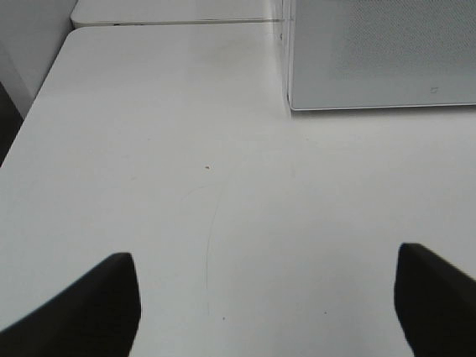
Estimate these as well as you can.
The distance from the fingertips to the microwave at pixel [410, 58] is 42.7 cm.
